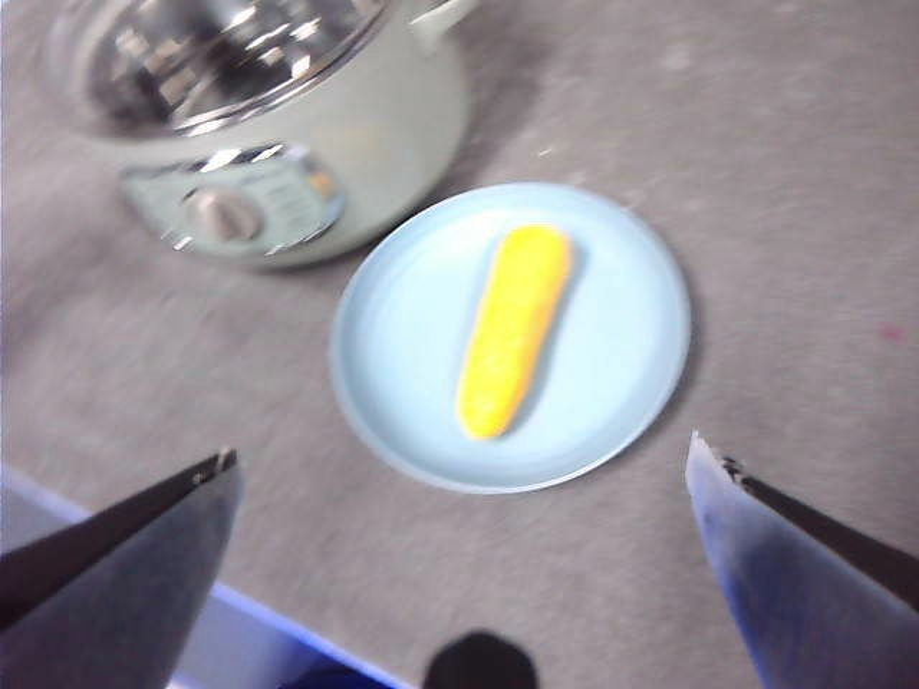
open gripper how much for the yellow corn? Reply in plain English.
About 37 mm, judging by the image.
I need the width of the plate. Reply in plain English.
About 200 mm, judging by the image.
Tell me how far into the scene the yellow corn sits, measured from the camera. Reply in plain English.
357 mm or so.
